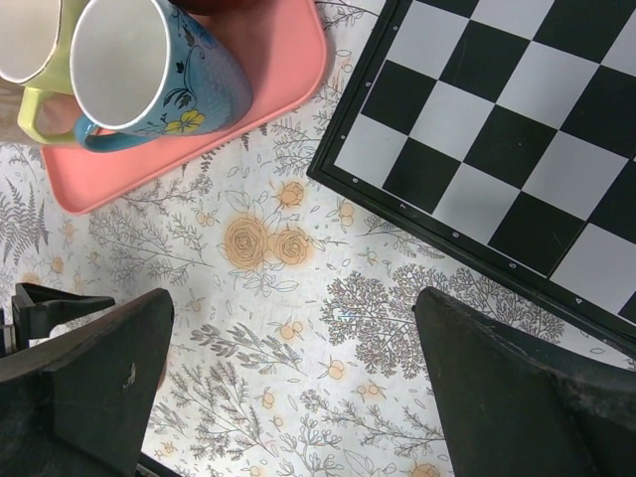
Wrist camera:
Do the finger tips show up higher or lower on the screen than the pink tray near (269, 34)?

lower

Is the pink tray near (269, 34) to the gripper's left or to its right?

left

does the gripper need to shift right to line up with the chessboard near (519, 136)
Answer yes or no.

yes

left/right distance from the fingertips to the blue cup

10.1 centimetres to the left

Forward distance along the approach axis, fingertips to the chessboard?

11.4 centimetres

